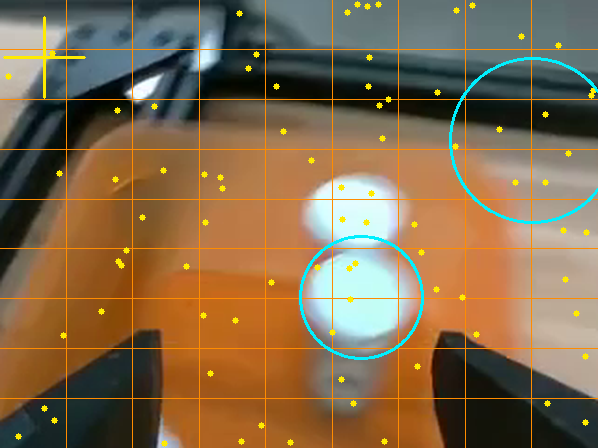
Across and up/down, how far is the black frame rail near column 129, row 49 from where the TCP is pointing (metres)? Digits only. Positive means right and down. [-0.065, -0.048]
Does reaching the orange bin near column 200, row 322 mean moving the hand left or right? left
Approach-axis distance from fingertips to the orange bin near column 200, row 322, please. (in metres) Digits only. 0.107
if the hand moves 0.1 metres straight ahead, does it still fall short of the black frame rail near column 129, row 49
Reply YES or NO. YES
